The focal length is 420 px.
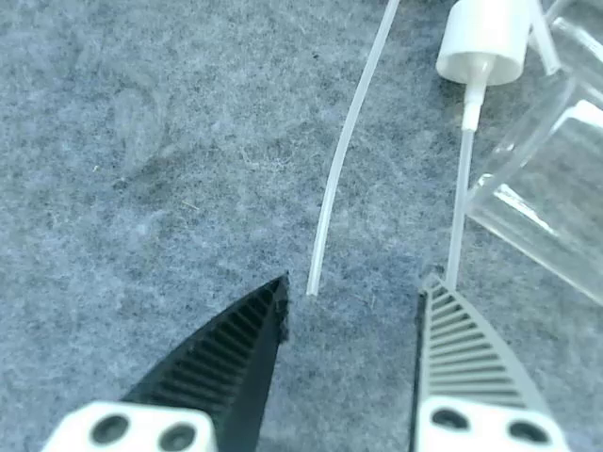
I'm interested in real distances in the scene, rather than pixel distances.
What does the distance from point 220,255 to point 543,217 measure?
11.7 cm

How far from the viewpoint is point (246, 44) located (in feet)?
0.55

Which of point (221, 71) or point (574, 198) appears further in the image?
point (221, 71)

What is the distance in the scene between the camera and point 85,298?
0.17 meters

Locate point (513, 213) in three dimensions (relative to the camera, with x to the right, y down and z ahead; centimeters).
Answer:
(7.5, -0.4, 15.1)

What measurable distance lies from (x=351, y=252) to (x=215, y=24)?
10.6 cm

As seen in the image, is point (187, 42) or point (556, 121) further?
point (187, 42)

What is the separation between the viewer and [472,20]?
0.445 feet

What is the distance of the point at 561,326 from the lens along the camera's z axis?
14.5 cm

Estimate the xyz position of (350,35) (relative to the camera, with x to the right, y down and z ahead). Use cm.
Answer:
(1.9, -7.3, 16.4)

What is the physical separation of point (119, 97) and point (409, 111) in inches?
4.56

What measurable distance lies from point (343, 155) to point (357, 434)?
102 millimetres

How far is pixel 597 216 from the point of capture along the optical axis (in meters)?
0.15

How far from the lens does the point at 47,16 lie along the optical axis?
7.10 inches

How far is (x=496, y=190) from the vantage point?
14.8cm

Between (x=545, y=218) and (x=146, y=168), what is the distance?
0.15 metres

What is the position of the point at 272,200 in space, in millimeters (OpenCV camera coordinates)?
(-11, -9, 162)

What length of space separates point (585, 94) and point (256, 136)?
11.8 cm

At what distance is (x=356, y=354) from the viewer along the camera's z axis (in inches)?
6.07

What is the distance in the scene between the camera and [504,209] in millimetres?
151
